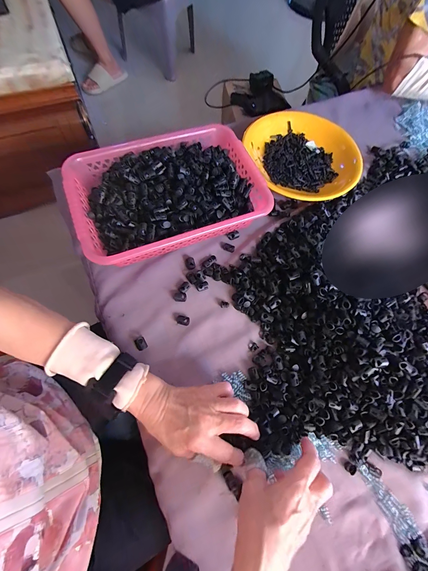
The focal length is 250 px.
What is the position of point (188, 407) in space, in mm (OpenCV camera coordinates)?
(-31, 146, 300)

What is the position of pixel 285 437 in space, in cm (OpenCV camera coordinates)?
(9.3, 19.8, 32.6)

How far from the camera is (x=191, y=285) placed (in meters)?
0.417

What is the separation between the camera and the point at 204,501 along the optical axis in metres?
0.315

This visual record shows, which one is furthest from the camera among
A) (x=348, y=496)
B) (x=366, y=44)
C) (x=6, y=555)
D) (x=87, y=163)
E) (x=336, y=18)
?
(x=336, y=18)

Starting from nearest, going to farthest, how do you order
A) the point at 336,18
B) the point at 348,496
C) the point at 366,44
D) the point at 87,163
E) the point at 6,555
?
the point at 6,555 < the point at 348,496 < the point at 87,163 < the point at 366,44 < the point at 336,18

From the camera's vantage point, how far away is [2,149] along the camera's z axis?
2.320 feet

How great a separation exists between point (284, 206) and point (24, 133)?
29.83 inches

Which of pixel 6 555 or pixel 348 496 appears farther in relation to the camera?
pixel 348 496

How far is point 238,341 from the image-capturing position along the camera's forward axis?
39.0 cm

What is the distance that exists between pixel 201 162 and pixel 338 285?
0.334 metres

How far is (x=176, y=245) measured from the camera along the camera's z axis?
16.17 inches

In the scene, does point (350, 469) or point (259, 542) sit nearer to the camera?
point (259, 542)

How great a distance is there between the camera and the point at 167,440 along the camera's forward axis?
290 mm

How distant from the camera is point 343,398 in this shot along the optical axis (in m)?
0.341

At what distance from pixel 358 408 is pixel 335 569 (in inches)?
7.18

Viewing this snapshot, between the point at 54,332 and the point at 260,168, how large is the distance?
46.9 cm

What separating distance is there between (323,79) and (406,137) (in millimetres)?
443

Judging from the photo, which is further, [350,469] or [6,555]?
[350,469]

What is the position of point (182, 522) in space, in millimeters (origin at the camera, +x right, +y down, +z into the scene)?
(-39, 293, 308)

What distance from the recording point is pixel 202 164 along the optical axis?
0.429 metres

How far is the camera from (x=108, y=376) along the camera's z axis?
0.965 ft

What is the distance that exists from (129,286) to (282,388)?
0.922 feet
